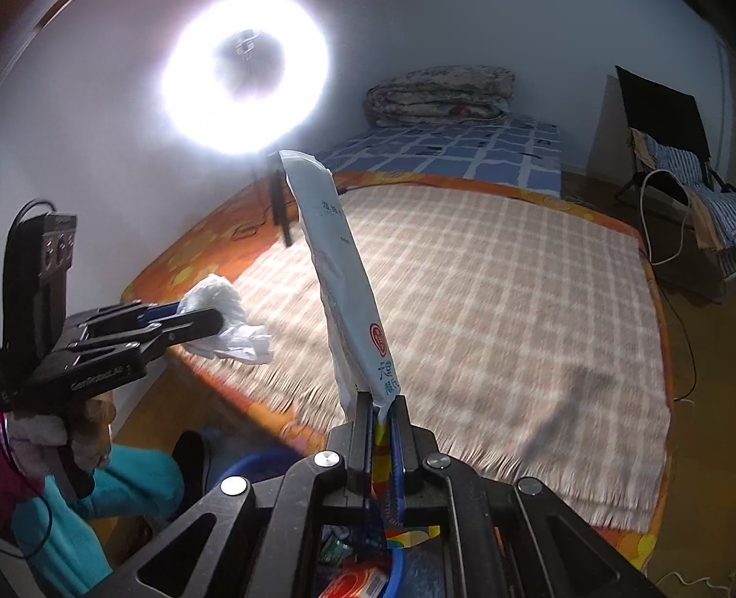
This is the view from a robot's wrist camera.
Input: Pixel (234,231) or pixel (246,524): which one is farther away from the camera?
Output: pixel (234,231)
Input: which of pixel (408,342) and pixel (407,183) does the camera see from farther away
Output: pixel (407,183)
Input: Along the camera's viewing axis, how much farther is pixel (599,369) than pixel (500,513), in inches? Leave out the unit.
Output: 7.3
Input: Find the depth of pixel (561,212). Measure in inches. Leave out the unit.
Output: 18.1
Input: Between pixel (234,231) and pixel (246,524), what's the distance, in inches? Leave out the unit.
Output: 29.0
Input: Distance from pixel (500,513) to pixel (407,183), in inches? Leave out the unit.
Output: 25.0
